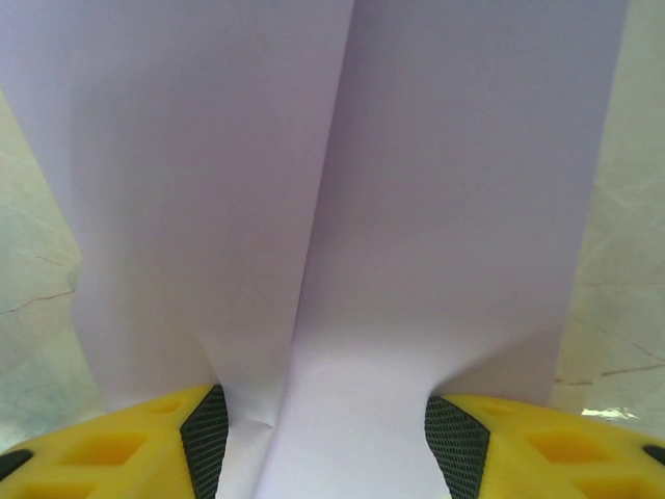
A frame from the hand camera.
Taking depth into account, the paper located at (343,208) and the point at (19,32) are 6.0 cm apart.
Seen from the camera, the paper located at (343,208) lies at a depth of 6.6 cm.
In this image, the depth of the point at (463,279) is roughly 6.8 cm.
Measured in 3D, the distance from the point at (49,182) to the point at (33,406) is 8.7 cm.
